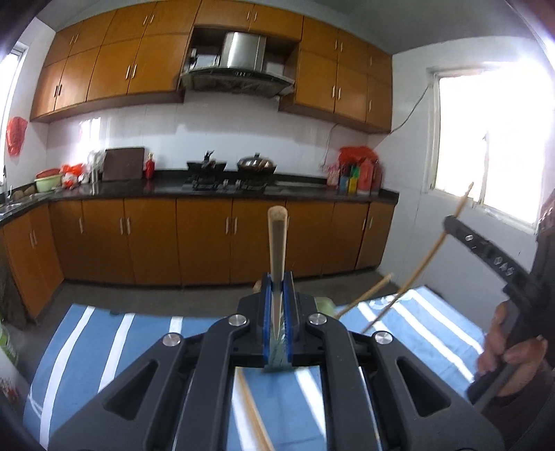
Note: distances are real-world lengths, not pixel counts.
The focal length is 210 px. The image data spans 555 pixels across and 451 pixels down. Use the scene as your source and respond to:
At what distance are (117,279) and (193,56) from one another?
1948 mm

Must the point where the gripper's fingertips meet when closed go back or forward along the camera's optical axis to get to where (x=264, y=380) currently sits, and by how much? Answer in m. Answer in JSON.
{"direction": "forward", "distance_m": 0.202}

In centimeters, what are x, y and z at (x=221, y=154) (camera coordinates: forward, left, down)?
(179.0, 49.1, -63.9)

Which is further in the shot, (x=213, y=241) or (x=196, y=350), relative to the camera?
(x=213, y=241)

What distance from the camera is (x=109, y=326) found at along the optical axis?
1.143 feet

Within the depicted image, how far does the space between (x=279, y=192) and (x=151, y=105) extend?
1.41 meters

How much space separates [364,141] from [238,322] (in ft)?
8.42

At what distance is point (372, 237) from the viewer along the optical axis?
190.0 centimetres

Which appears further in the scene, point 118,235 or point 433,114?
point 433,114

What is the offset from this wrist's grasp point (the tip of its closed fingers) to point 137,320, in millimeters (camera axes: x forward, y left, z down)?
(274, 340, 194)

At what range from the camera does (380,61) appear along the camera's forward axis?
154.7cm

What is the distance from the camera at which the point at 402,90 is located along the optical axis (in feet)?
5.20

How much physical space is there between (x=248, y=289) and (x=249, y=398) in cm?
138.1

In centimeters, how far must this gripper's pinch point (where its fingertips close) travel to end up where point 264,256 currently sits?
149.1

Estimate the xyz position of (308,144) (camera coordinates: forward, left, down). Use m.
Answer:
(2.013, -0.321, -0.821)

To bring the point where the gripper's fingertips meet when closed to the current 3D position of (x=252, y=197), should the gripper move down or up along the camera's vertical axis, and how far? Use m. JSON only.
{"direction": "up", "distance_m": 0.227}

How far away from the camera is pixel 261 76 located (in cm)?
126.9

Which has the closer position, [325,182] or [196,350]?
[196,350]

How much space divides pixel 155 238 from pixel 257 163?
0.92m

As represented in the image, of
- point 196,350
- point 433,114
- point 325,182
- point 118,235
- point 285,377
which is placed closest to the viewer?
point 196,350

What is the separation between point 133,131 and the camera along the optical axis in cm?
144.9

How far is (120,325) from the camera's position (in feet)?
1.20

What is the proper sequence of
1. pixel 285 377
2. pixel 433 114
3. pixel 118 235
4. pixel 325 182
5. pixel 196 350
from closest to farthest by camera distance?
pixel 196 350, pixel 285 377, pixel 118 235, pixel 433 114, pixel 325 182

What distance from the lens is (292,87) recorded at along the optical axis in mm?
1449

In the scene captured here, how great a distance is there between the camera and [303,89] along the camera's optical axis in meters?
1.47

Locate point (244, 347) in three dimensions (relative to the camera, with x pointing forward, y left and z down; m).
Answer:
(0.067, 0.011, 0.043)

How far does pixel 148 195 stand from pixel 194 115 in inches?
34.67
